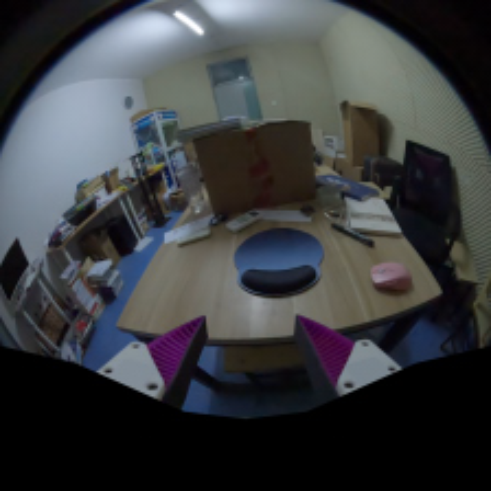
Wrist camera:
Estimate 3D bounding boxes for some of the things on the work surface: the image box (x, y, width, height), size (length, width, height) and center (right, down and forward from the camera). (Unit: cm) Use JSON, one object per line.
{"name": "pink computer mouse", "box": [370, 263, 42, 29], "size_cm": [10.8, 5.4, 3.5], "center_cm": [31.4, 6.9, 31.7]}
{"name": "blue mouse pad", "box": [235, 228, 89, 68], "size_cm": [23.2, 22.3, 2.4], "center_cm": [8.6, 2.4, 46.7]}

